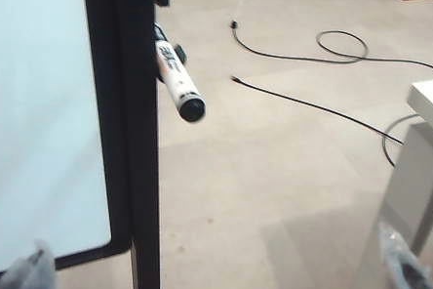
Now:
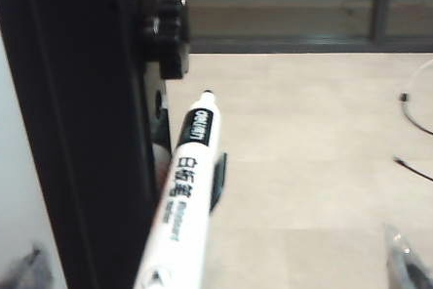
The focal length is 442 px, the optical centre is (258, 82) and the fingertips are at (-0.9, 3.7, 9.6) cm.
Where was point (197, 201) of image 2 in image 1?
[179, 61]
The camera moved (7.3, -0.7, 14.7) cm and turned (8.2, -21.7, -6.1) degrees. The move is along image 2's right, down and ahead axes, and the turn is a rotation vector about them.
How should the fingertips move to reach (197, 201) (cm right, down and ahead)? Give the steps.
In image 1: (179, 61)
Lens distortion: small
Corrected for the turn = (179, 61) rotated by (-8.2, 21.7, 6.1) degrees = (348, 126)
Disparity in x = 348 - 197 = 151 px
Pixels from centre = 348 - 258 = 90 px
Depth = (focal length * move right - pixels from centre * move ahead) / disparity = (442 * 7.3 - 90 * 14.7) / 151 = (3226.6 - 1323) / 151 = 1903.6 / 151 = 12.6 cm
Right of the camera = (x - centre x) * depth / focal length = (197 - 258) * 12.6 / 442 = -1.7 cm
Down from the camera = (y - centre y) * depth / focal length = (201 - 82) * 12.6 / 442 = 3.4 cm
From the fingertips = (right, down, depth) - fingertips = (-1.7, 3.4, 12.6) - (-0.9, 3.7, 9.6) = (-0.8, -0.3, 3.0) cm
Would closing now pinch that exact spot? no
